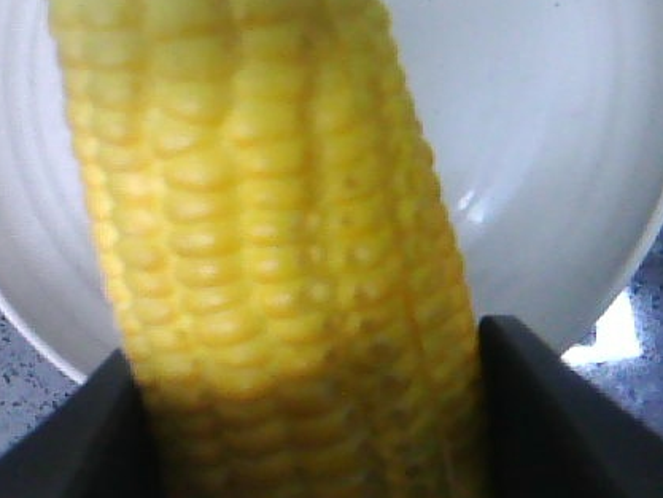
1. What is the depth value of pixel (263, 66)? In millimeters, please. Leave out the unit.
80
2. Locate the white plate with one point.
(549, 37)
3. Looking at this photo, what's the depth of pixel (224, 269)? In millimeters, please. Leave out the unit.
86
